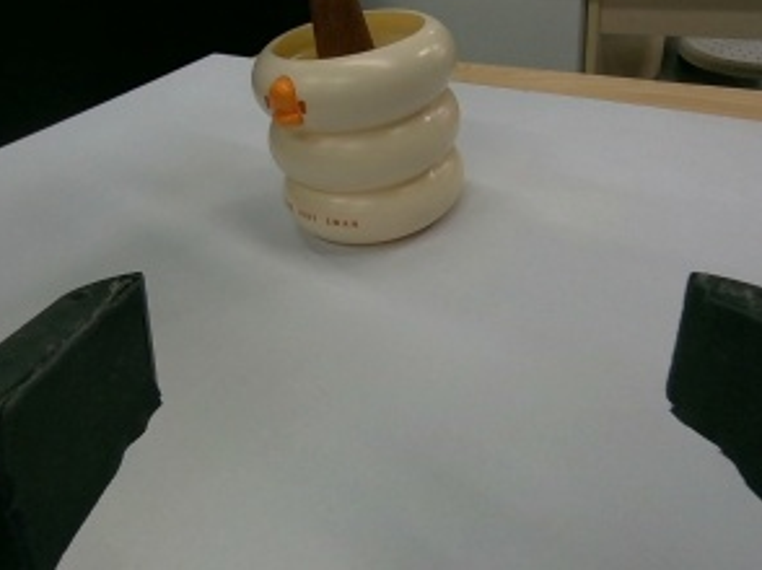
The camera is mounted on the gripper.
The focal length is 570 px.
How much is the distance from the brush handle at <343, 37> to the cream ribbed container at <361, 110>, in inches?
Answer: 2.0 inches
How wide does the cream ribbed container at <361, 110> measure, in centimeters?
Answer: 9.4 centimeters
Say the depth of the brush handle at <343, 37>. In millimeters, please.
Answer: 278 millimeters
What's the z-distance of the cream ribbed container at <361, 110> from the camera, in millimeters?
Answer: 252 millimeters
